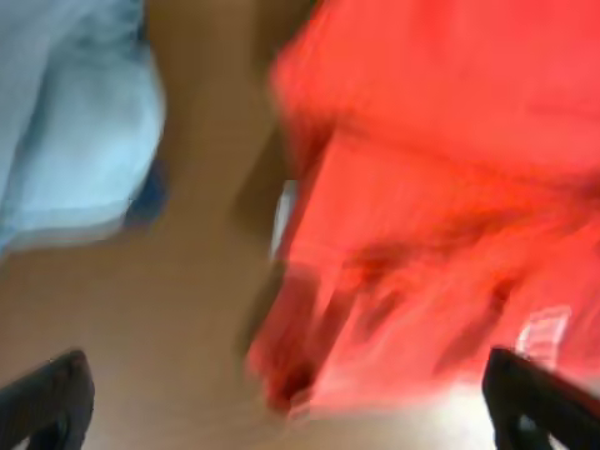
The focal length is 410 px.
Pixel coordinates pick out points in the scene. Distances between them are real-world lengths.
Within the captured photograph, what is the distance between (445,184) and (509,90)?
72mm

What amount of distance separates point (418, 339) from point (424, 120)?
5.64 inches

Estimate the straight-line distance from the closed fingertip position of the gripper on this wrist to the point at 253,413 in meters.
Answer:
0.196

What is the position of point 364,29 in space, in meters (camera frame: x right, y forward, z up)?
(0.038, 0.238, 0.115)

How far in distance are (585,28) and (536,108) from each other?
5.8cm

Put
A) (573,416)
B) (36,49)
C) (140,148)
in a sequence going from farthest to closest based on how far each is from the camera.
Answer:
(140,148)
(36,49)
(573,416)

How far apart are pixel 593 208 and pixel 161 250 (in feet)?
0.957

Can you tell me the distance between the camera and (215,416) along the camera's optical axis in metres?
0.263

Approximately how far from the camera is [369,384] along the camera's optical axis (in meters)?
0.268

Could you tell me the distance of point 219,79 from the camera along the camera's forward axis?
0.230m

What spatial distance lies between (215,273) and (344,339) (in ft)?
0.301

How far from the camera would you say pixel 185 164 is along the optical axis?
235mm

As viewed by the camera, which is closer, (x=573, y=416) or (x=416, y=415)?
(x=573, y=416)

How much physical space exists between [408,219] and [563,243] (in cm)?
11.8

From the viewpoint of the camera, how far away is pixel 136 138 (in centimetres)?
17.3

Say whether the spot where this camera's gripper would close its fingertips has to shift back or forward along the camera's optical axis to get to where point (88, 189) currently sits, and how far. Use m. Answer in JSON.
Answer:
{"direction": "forward", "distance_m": 0.070}

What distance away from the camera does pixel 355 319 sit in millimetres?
261

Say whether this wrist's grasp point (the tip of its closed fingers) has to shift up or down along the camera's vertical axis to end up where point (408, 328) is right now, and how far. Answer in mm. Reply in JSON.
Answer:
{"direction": "down", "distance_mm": 35}

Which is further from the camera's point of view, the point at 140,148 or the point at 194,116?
the point at 194,116

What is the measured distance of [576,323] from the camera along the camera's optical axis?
29.8 cm

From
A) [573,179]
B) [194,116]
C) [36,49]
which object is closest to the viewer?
[36,49]

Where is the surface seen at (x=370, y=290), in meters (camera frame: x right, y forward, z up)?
(0.045, 0.260, -0.042)

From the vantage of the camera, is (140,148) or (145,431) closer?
(140,148)

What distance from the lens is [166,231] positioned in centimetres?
23.9

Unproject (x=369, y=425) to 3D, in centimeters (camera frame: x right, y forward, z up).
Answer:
(4.8, 28.4, -14.1)

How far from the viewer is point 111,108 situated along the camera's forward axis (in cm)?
16.2

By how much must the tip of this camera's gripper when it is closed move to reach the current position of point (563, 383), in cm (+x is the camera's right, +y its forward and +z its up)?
(5.1, -2.1, 0.5)
